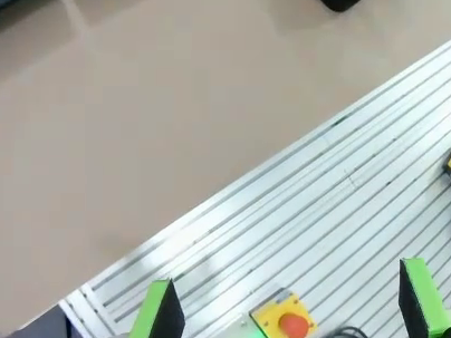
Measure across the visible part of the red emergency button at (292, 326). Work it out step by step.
True span ~ 4.3 cm
Edge pixels: (279, 322), (307, 331)
Apparent span = sqrt((307 - 279)**2 + (331 - 322)**2) = 29 px
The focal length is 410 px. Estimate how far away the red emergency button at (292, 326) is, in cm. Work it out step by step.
Distance from the camera = focal length * true span / apparent span = 410 * 4.3 / 29 = 60.8 cm
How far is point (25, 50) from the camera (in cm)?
44.6
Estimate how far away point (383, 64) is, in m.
0.627
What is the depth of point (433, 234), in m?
0.780
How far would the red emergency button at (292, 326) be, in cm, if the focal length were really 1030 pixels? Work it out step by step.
Distance from the camera = focal length * true span / apparent span = 1030 * 4.3 / 29 = 152.7 cm
